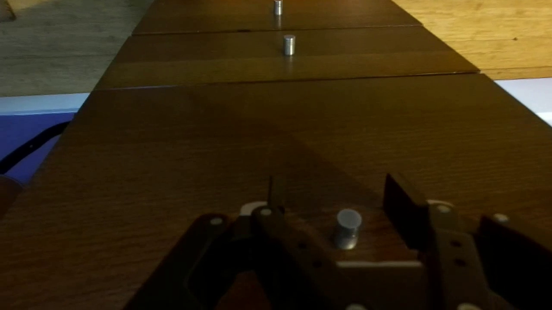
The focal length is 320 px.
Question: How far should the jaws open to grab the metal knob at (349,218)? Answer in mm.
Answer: 10 millimeters

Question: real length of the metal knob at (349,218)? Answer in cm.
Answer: 1.9 centimeters

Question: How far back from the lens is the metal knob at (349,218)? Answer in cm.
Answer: 14.9 centimeters

